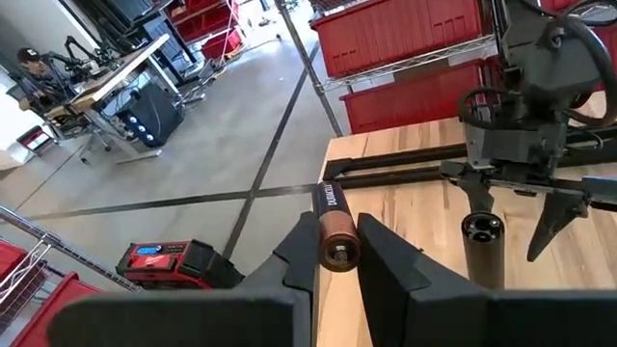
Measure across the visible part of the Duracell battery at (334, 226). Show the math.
Physical span ≈ 1.0 cm
Edges: (321, 228), (354, 224)
Span in the image = sqrt((354 - 321)^2 + (228 - 224)^2) = 33 px
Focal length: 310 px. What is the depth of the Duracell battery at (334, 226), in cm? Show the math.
Depth = focal length * physical span / span in the image = 310 * 1.0 / 33 = 9.4 cm
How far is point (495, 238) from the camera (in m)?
0.297
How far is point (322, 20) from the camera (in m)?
0.998
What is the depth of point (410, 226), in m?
0.563
